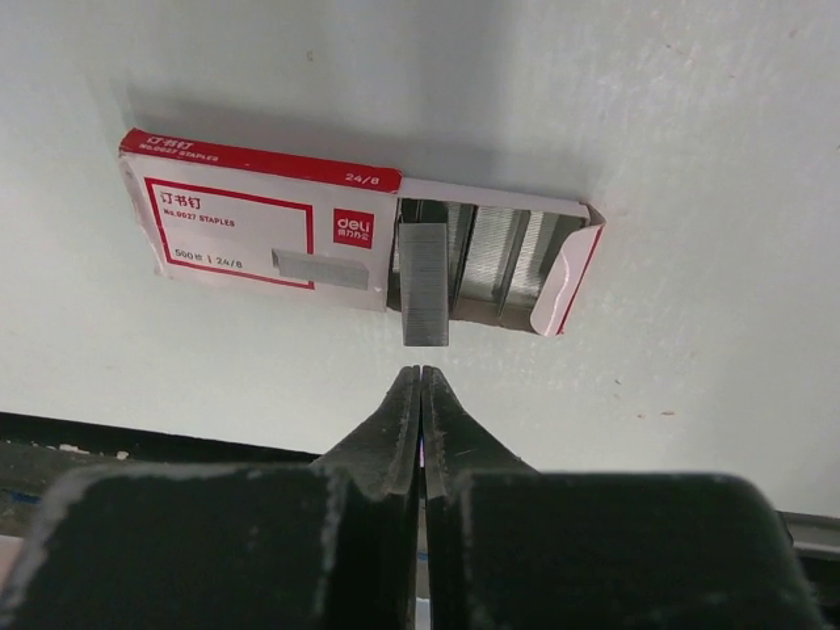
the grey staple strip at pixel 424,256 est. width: 1.3 centimeters
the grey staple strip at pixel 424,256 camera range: 13.6 centimeters
